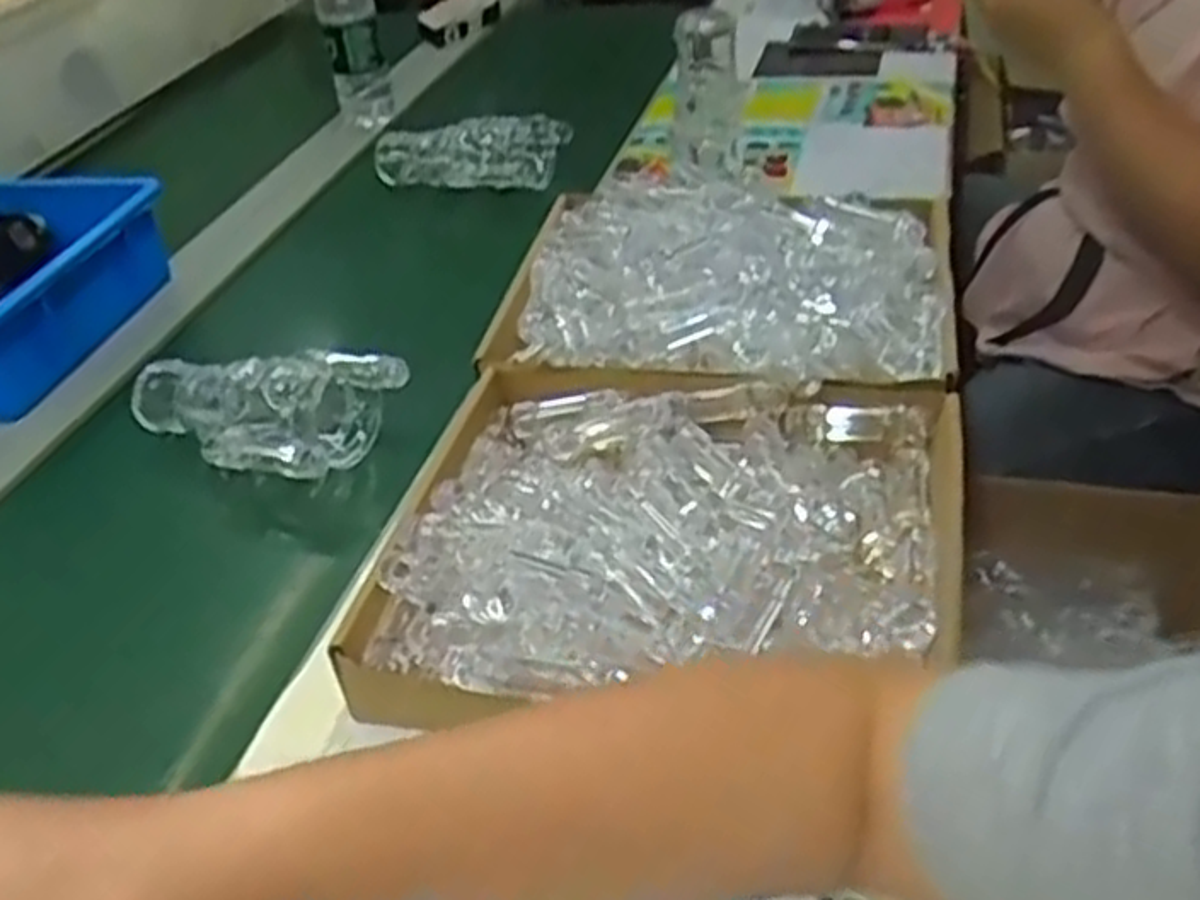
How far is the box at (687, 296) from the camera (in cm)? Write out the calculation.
Edges: (489, 324), (956, 346)
Real size ≈ 35.1 cm
Size in pixels = √((956 − 489)² + (346 − 324)²) = 468 px
Focal length ≈ 1130 px
Distance = focal length × real size ÷ size in pixels = 1130 × 35.1 ÷ 468 = 84.8 cm
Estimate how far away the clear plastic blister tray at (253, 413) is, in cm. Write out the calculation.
Edges: (133, 385), (406, 385)
Real size ≈ 20.0 cm
Size in pixels = 406 − 133 = 273 px
Distance = focal length × real size ÷ size in pixels = 1130 × 20.0 ÷ 273 = 82.8 cm
